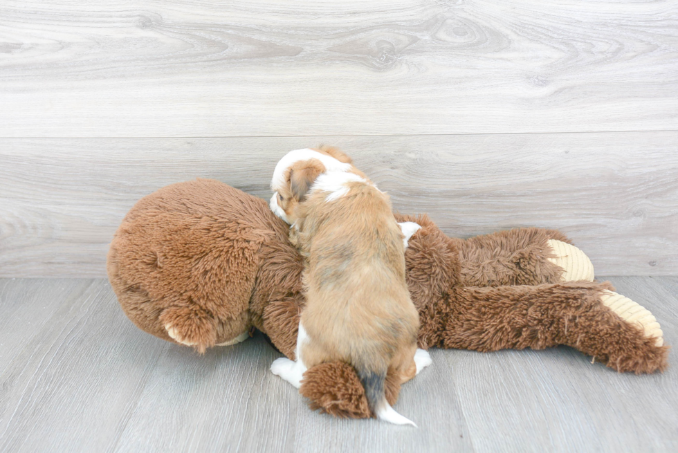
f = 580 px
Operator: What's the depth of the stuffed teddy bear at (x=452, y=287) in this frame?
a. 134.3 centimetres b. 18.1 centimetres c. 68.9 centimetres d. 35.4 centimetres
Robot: c
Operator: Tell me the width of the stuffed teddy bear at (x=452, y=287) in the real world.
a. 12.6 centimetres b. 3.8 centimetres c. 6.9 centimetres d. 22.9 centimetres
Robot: d
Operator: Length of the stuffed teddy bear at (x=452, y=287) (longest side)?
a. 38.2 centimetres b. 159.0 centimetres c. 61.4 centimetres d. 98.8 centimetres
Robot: c
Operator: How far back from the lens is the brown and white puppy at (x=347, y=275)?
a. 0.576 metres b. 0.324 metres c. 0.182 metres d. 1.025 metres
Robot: a
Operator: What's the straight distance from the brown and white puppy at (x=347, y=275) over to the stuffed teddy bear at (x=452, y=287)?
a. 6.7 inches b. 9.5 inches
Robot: a
